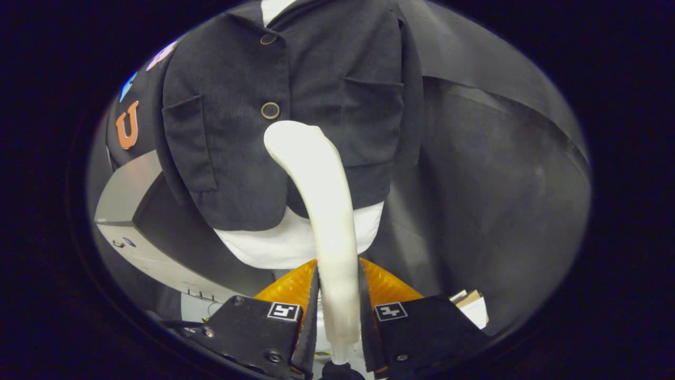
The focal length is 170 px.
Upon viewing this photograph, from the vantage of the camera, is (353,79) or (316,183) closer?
(316,183)

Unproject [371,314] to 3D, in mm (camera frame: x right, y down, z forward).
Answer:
(15, 70, 63)

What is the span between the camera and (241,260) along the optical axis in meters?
0.312

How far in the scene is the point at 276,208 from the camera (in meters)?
0.233

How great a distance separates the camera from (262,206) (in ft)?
0.740

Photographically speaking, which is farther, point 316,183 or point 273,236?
point 273,236

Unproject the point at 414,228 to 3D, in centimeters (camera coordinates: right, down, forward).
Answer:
(34.4, 19.0, 74.1)

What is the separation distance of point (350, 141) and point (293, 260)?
1.025 feet

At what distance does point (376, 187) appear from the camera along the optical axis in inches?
10.87

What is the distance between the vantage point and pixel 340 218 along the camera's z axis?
0.121 meters

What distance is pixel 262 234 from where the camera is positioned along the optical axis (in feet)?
0.901

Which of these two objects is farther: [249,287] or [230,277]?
[249,287]

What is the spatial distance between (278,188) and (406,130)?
9.12 inches

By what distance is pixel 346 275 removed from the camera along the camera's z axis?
0.109 m

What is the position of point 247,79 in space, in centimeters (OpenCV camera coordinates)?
(-10.7, -14.7, 12.4)

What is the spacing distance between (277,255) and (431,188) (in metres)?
0.556

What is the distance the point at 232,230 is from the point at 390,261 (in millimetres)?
1040

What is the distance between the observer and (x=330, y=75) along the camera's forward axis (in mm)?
152

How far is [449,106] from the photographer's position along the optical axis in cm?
35.0

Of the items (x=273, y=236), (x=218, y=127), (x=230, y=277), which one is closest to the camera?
(x=218, y=127)

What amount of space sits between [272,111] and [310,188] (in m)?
0.124

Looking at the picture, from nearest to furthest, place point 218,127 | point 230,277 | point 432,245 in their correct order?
1. point 218,127
2. point 230,277
3. point 432,245

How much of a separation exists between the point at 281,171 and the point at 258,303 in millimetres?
181
